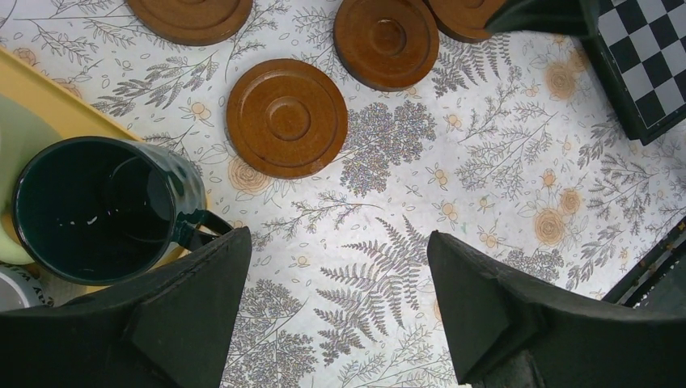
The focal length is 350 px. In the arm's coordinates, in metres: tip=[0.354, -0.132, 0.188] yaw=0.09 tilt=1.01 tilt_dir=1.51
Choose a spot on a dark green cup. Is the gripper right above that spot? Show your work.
Dark green cup: at (93, 208)
Spot straight below the gripper: (297, 239)
Gap right in the picture ≈ -0.151 m
Gap up in the picture ≈ 0.023 m
Picture right, in the arm's axes = (cos(yaw), sin(yaw)) = (cos(0.09), sin(0.09)) = (0.996, 0.090)
Picture up, in the arm's axes = (-sin(yaw), cos(yaw)) = (-0.090, 0.996)
Move = gap right × picture right + gap up × picture up = -0.151 × (0.996, 0.090) + 0.023 × (-0.090, 0.996) = (-0.152, 0.009) m
Target = tip + move = (0.354, -0.132) + (-0.152, 0.009) = (0.202, -0.123) m
Distance to move = √((-0.152)² + 0.009²) = 0.152 m
Lined up (within 0.02 m)? 0.152 ≥ 0.02, so no
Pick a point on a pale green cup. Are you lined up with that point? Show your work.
Pale green cup: at (18, 149)
Spot straight below the gripper: (297, 239)
Gap right in the picture ≈ -0.168 m
Gap up in the picture ≈ 0.051 m
Picture right, in the arm's axes = (cos(yaw), sin(yaw)) = (cos(0.09), sin(0.09)) = (0.996, 0.090)
Picture up, in the arm's axes = (-sin(yaw), cos(yaw)) = (-0.090, 0.996)
Move = gap right × picture right + gap up × picture up = -0.168 × (0.996, 0.090) + 0.051 × (-0.090, 0.996) = (-0.172, 0.036) m
Target = tip + move = (0.354, -0.132) + (-0.172, 0.036) = (0.182, -0.096) m
Distance to move = √((-0.172)² + 0.036²) = 0.176 m
Lined up (within 0.02 m)? 0.176 ≥ 0.02, so no
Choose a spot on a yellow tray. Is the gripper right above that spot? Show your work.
Yellow tray: at (48, 97)
Spot straight below the gripper: (297, 239)
Gap right in the picture ≈ -0.202 m
Gap up in the picture ≈ 0.114 m
Picture right, in the arm's axes = (cos(yaw), sin(yaw)) = (cos(0.09), sin(0.09)) = (0.996, 0.090)
Picture up, in the arm's axes = (-sin(yaw), cos(yaw)) = (-0.090, 0.996)
Move = gap right × picture right + gap up × picture up = -0.202 × (0.996, 0.090) + 0.114 × (-0.090, 0.996) = (-0.211, 0.095) m
Target = tip + move = (0.354, -0.132) + (-0.211, 0.095) = (0.143, -0.037) m
Distance to move = √((-0.211)² + 0.095²) = 0.231 m
Lined up (within 0.02 m)? 0.231 ≥ 0.02, so no
